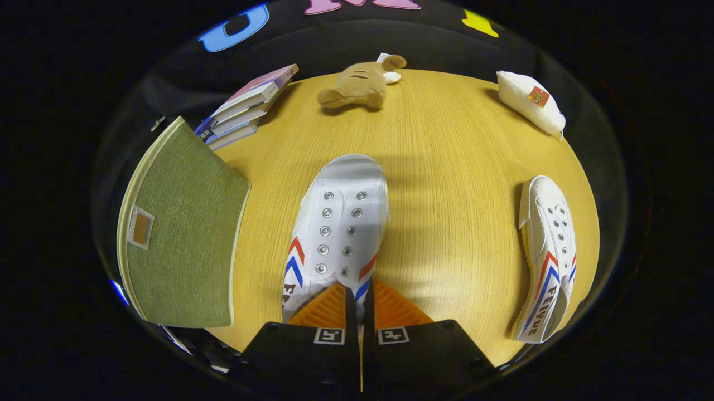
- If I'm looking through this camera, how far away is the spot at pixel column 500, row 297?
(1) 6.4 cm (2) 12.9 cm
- 2
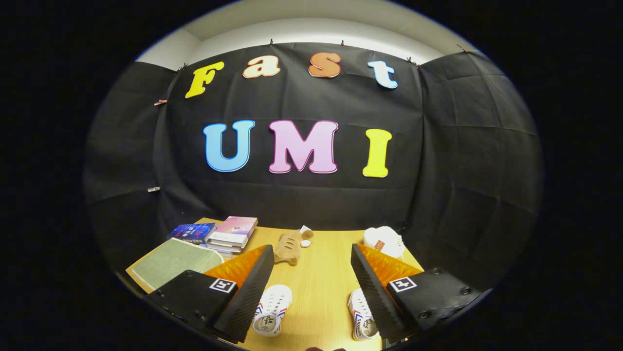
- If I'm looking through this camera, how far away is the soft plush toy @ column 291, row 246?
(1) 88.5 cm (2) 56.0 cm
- 2
